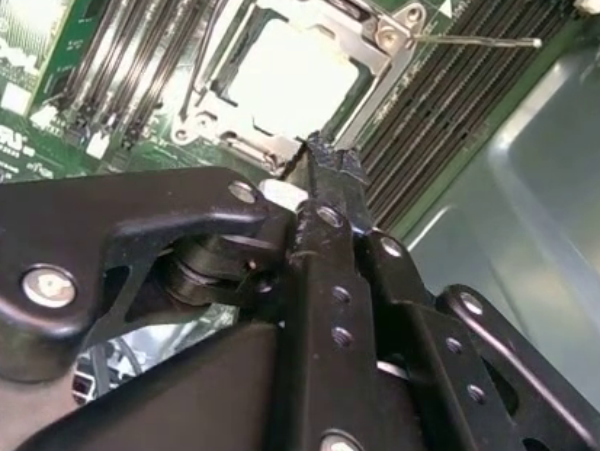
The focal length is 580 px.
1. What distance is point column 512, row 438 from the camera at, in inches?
3.1
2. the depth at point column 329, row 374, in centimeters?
7.5
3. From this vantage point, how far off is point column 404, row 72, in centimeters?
24.0
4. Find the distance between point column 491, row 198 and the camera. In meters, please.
0.244
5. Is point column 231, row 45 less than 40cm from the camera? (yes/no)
yes
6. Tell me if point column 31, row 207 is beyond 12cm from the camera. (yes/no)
no
